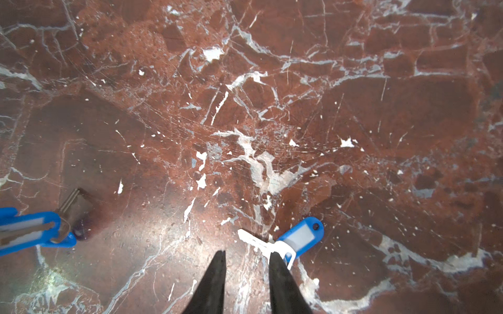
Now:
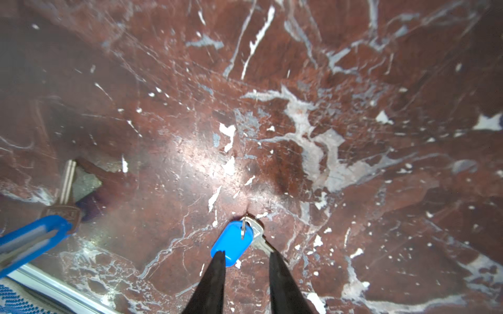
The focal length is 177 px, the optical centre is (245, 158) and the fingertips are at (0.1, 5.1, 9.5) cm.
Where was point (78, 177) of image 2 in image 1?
[77, 201]
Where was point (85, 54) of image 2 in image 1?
[114, 113]
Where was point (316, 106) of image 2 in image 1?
[255, 138]
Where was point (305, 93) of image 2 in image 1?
[248, 131]
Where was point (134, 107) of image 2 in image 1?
[139, 143]
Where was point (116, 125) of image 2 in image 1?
[122, 157]
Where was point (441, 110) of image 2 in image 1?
[321, 137]
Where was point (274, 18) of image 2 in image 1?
[228, 96]
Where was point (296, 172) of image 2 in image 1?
[248, 181]
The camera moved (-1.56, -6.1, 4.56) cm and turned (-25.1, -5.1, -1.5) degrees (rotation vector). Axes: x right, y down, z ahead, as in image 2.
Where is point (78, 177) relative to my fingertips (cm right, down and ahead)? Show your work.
Same point in image 1: (77, 201)
Lens distortion: small
With the camera's turn undone = (77, 201) rotated by (25.1, 5.1, 1.5) degrees = (105, 118)
Shift in y = 118 - 177 = -59 px
Pixels from centre = 118 - 158 = -40 px
Depth = (focal length * move down - pixels from centre * move ahead) / shift = (177 * (-6.1) - (-40) * 4.56) / (-59) = (-1079.7 - (-182.4)) / (-59) = -897.3 / (-59) = 15.2 cm
Right of the camera = (x - centre x) * depth / focal length = (78 - 245) * 15.2 / 177 = -14.3 cm
Down from the camera = (y - centre y) * depth / focal length = (177 - 158) * 15.2 / 177 = 1.6 cm
Offset = (right, down, depth) - fingertips = (-14.3, 1.6, 15.2) - (0.1, 5.1, 9.5) = (-14.4, -3.5, 5.7) cm
Between the fingers? no
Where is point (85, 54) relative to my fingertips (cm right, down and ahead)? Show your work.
Same point in image 1: (114, 113)
Lens distortion: small
With the camera's turn undone = (114, 113) rotated by (25.1, 5.1, 1.5) degrees = (111, 16)
Shift in y = 16 - 54 = -38 px
Pixels from centre = 16 - 158 = -142 px
Depth = (focal length * move down - pixels from centre * move ahead) / shift = (177 * (-6.1) - (-142) * 4.56) / (-38) = (-1079.7 - (-647.52)) / (-38) = -432.18 / (-38) = 11.4 cm
Right of the camera ≈ -10.4 cm
Down from the camera ≈ -6.3 cm
Offset = (right, down, depth) - fingertips = (-10.4, -6.3, 11.4) - (0.1, 5.1, 9.5) = (-10.5, -11.4, 1.9) cm
Between the fingers? no
